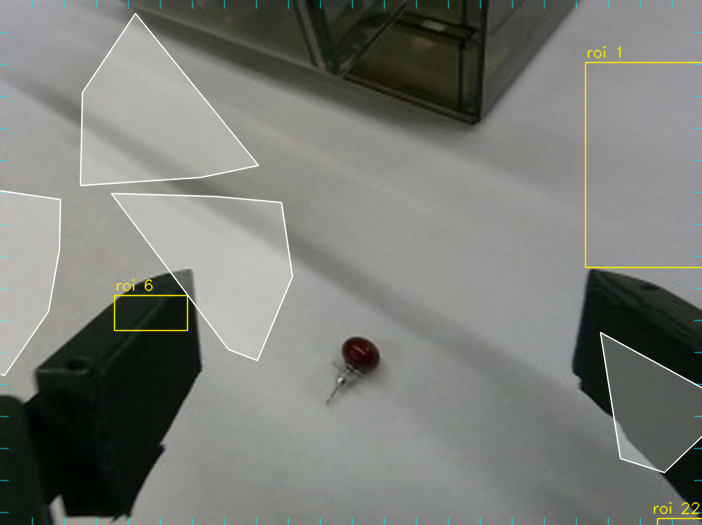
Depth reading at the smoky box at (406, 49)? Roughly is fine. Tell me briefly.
From the lens, the smoky box at (406, 49) is about 17cm away.
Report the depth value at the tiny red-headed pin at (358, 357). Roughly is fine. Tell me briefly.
Relative to the camera, the tiny red-headed pin at (358, 357) sits at a depth of 14cm.
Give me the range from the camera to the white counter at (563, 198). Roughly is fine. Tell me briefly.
The white counter at (563, 198) sits 16cm from the camera.
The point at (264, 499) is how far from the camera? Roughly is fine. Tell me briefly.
From where the picture was taken, the point at (264, 499) is about 13cm away.
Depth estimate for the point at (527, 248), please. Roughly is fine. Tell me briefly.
The distance from the camera to the point at (527, 248) is 15cm.
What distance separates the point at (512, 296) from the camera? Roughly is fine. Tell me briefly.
The distance between the lens and the point at (512, 296) is 14cm.
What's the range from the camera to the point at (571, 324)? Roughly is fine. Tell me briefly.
Looking through the camera, the point at (571, 324) is about 13cm away.
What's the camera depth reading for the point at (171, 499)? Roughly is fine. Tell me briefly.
Measured from the camera, the point at (171, 499) is 13cm away.
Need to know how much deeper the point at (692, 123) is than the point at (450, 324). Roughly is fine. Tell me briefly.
From the viewpoint, the point at (692, 123) is farther than the point at (450, 324) by approximately 2cm.
